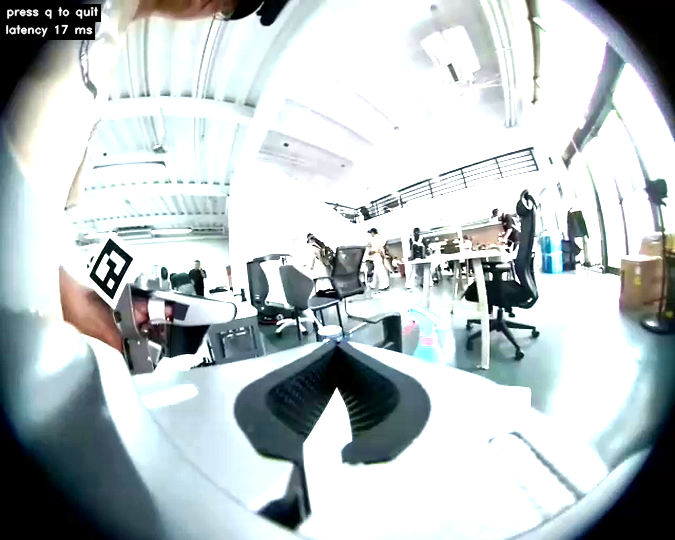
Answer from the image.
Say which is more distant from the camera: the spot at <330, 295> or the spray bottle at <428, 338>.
The spot at <330, 295>

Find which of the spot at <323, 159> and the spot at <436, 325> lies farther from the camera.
The spot at <323, 159>

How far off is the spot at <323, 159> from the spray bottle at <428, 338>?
7.70 m

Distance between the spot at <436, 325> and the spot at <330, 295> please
1.59 m

